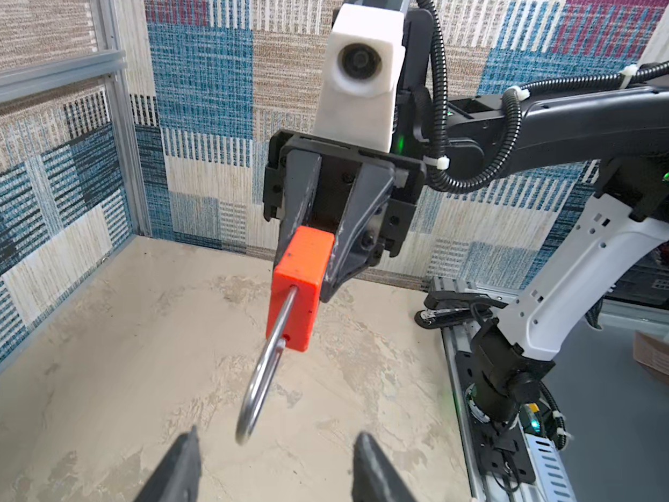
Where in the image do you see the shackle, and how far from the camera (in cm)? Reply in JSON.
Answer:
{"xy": [262, 383], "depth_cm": 12.9}

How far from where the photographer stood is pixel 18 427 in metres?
0.44

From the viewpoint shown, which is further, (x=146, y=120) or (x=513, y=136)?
(x=146, y=120)

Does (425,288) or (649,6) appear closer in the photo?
(649,6)

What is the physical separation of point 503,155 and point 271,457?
434mm

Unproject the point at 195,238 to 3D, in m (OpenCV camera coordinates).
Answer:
(-0.366, -0.030, 0.891)

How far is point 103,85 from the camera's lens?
0.67 meters

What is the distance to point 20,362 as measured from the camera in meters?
0.51

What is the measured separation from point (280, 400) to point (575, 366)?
52.3 centimetres

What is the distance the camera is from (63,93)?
0.58 meters

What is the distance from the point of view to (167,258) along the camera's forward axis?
0.78 metres

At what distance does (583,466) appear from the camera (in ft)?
1.86

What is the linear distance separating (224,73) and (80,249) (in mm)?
450

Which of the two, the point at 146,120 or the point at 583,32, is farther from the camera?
the point at 146,120

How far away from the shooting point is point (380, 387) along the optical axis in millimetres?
607

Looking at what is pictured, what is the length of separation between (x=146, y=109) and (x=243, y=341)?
50.9 cm

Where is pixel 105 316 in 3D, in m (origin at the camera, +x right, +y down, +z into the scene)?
(-0.429, 0.115, 0.615)

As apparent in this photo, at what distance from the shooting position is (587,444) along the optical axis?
59.6 centimetres
